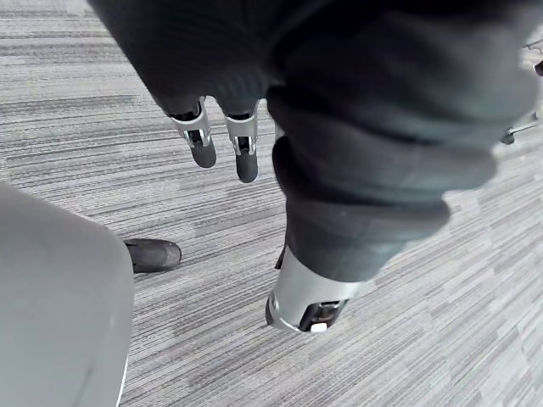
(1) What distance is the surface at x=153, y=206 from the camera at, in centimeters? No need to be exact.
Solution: Roughly 55 cm.
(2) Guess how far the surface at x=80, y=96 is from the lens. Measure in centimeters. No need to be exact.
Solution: Roughly 52 cm.
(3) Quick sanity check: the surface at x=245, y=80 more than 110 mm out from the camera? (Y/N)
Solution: N.
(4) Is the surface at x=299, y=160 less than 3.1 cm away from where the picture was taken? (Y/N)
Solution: N.
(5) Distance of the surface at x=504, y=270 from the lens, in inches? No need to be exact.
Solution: Roughly 42 in.
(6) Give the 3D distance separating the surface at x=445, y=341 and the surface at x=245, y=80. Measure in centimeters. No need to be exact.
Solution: Roughly 108 cm.
